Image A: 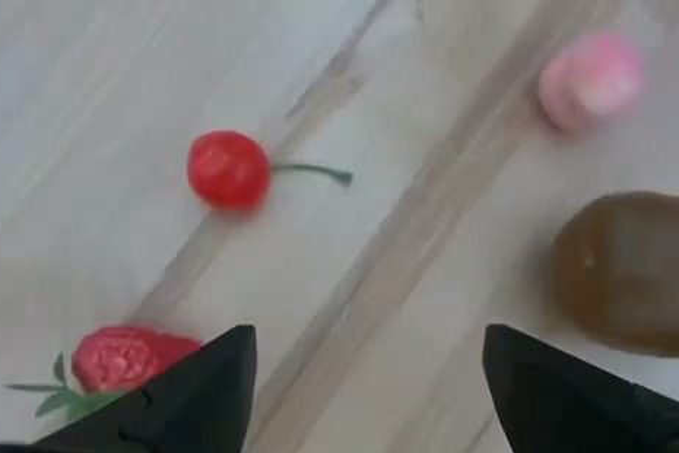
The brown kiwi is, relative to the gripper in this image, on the right.
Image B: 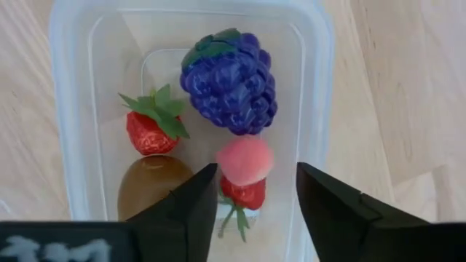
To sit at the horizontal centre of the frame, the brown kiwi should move right.
